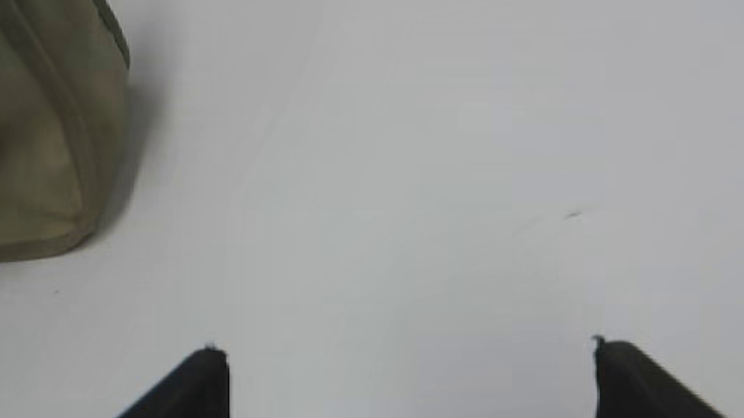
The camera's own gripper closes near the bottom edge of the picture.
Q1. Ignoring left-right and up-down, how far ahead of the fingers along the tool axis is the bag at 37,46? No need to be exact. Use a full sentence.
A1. The approach depth from the fingertips to the bag at 37,46 is about 10 inches.

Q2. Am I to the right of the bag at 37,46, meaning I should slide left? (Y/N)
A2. Y

